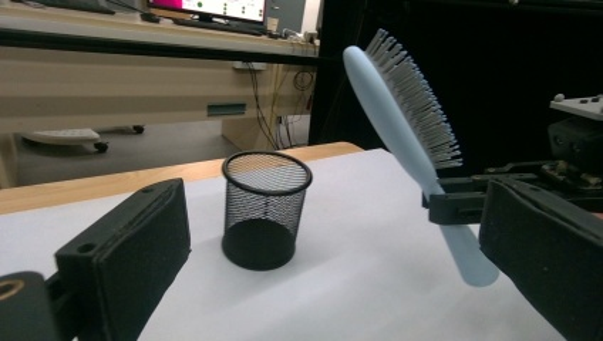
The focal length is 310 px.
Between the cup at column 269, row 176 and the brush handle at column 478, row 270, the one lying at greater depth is the cup.
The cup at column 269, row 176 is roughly 7.2 cm across.
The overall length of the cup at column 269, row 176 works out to 12.4 cm.
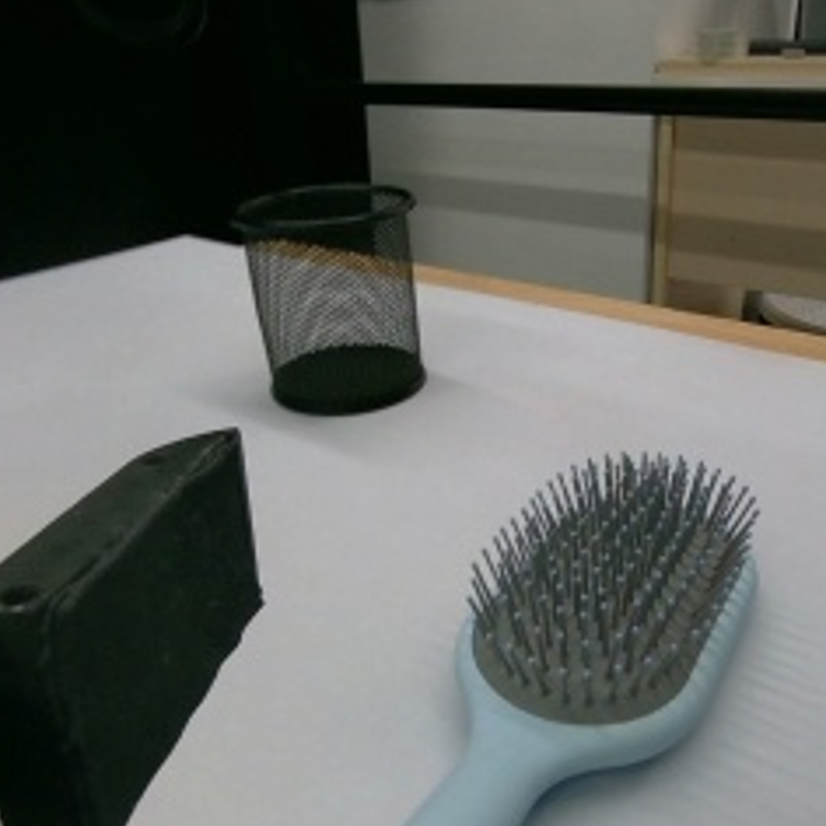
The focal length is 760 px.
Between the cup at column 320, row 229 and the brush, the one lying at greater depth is the cup.
